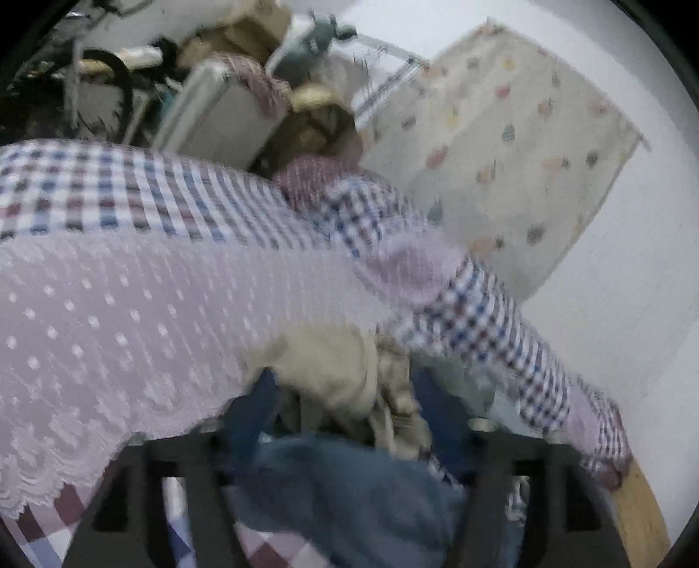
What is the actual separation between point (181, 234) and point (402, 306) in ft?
1.87

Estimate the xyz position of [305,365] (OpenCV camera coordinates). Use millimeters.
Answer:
(-29, 45, 191)

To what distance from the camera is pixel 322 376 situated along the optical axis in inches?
7.43

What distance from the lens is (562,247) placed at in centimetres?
93.7

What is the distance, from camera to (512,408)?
0.55 metres

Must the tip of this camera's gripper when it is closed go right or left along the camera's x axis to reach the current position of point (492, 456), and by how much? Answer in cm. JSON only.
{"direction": "right", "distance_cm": 4.1}

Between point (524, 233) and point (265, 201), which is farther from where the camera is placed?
point (524, 233)

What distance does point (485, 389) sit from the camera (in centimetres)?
56.1

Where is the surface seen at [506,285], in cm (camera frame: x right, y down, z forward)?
(74.2, -8.2, 107.8)

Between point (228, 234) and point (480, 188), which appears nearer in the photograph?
point (228, 234)

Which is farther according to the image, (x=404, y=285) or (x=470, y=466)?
(x=404, y=285)

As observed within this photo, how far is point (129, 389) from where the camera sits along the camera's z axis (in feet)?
0.46

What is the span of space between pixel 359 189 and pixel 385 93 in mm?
880

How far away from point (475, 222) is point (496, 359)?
27.08 inches

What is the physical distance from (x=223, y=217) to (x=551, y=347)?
1400mm

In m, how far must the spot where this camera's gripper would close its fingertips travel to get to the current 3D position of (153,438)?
0.14

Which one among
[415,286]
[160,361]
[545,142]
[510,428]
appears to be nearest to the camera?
[160,361]

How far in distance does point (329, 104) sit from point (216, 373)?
4.175 ft

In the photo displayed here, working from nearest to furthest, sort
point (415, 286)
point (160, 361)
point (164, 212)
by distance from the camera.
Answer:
1. point (160, 361)
2. point (164, 212)
3. point (415, 286)

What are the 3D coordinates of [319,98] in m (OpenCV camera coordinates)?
(-0.113, -0.930, 0.957)

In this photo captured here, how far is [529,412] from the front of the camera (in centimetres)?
65.1

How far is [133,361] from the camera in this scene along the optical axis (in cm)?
15.6

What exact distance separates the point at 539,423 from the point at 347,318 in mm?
737

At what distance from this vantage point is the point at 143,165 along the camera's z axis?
338mm

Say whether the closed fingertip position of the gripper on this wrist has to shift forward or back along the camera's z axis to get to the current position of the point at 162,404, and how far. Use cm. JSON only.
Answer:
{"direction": "forward", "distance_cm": 2.3}

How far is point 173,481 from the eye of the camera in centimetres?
12.1

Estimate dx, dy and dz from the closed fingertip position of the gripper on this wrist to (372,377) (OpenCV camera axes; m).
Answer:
(0.022, 0.023, 0.075)
